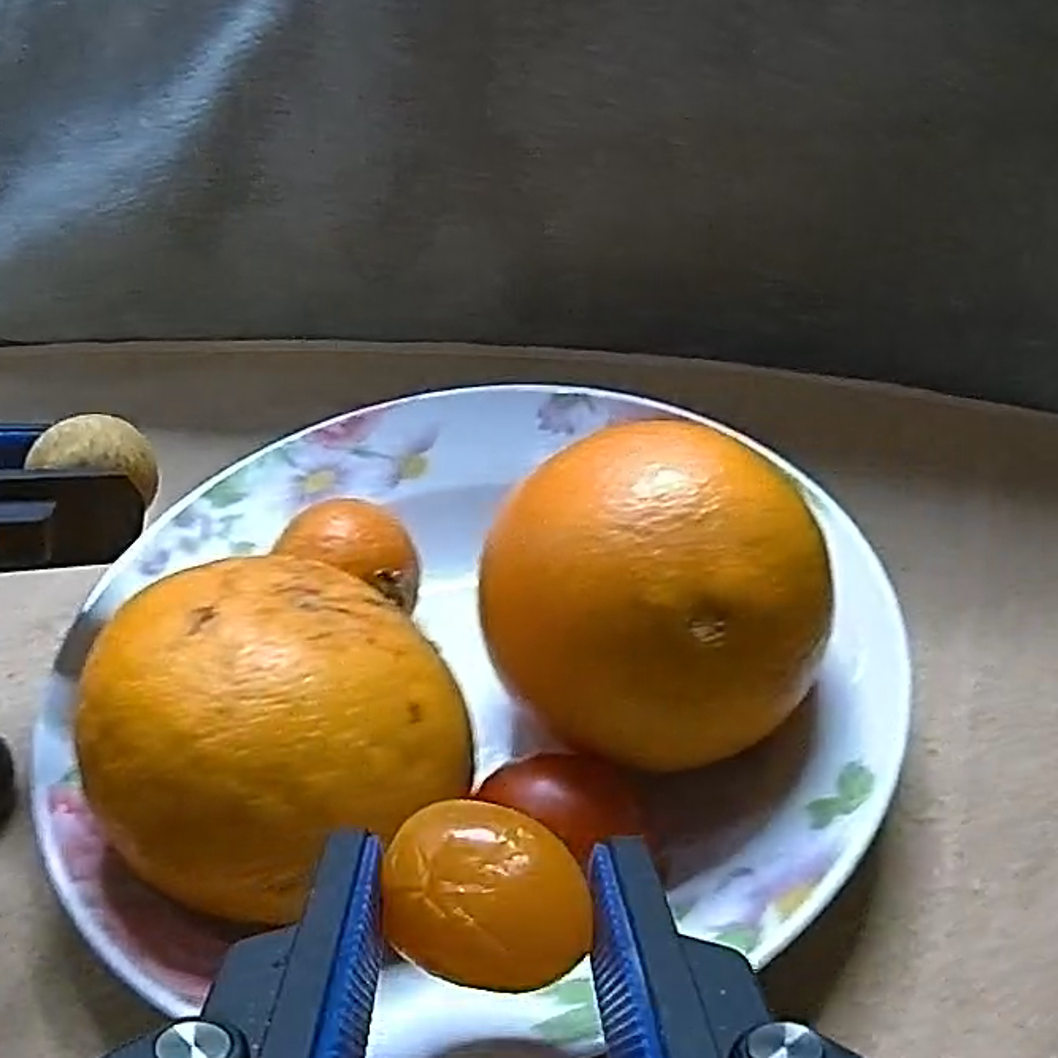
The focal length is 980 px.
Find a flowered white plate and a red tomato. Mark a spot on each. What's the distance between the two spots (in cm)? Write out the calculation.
Flowered white plate: at (762, 833), depth ≈ 16.4 cm
Red tomato: at (567, 790), depth ≈ 16.4 cm
Offset across the image ≈ 3.6 cm
Depth offset = 16.4 - 16.4 = 0.0 cm
Straight-line distance = √(offset across the image² + depth offset²) = √(3.6² + 0.0²) = 3.6 cm
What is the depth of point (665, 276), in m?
0.255
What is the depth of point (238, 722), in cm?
14.2
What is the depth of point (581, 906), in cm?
11.4
